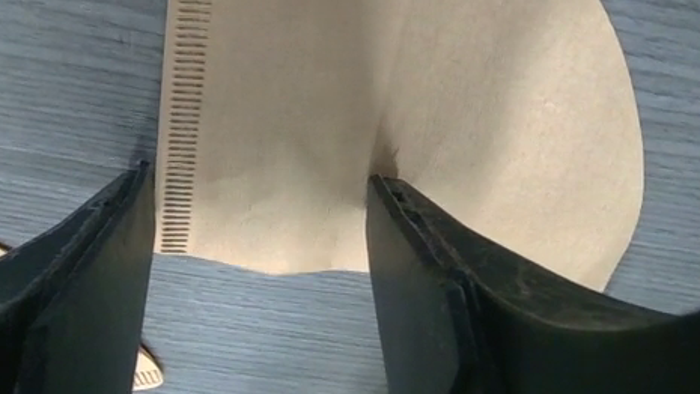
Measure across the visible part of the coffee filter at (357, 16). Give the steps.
True span ≈ 8.8 cm
Edges: (168, 3), (614, 34)
Span in the image = √((614 − 168)² + (34 − 3)²) = 447 px
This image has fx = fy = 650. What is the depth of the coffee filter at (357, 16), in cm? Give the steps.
Distance from the camera = focal length × true span / span in the image = 650 × 8.8 / 447 = 12.8 cm
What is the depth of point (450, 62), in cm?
13.0
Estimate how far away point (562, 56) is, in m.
0.130
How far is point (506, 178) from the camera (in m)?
0.147
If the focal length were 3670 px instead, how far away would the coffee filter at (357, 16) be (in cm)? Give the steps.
Distance from the camera = focal length × true span / span in the image = 3670 × 8.8 / 447 = 72.3 cm
